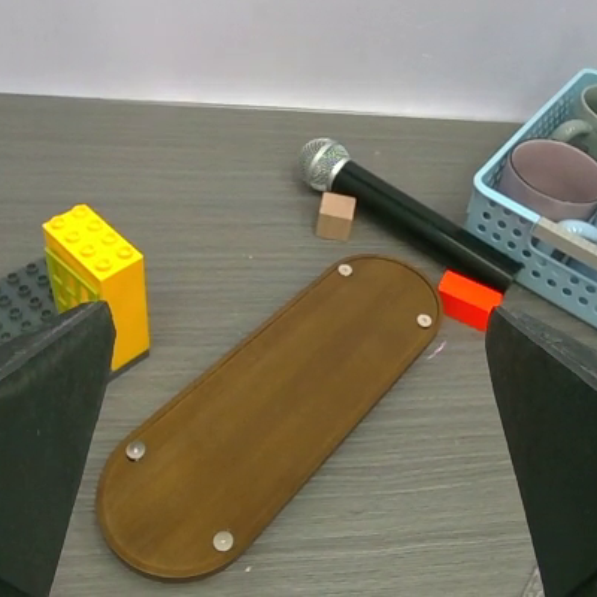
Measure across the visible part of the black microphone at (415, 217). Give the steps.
Physical size ≈ 21.9 cm
Edges: (302, 152), (513, 275)
Size in pixels = sqrt((513 - 302)^2 + (275 - 152)^2) = 244 px
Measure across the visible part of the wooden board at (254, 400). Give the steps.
Physical size ≈ 9.9 cm
Edges: (217, 363), (320, 465)
Size in pixels = sqrt((320 - 217)^2 + (465 - 363)^2) = 145 px
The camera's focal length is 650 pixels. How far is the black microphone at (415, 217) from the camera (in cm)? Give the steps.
Depth = focal length * physical size / size in pixels = 650 * 21.9 / 244 = 58.3 cm
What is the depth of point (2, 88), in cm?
70.0
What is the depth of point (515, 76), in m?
0.757
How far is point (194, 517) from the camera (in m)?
0.374
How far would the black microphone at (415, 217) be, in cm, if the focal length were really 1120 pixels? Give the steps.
Depth = focal length * physical size / size in pixels = 1120 * 21.9 / 244 = 100.5 cm
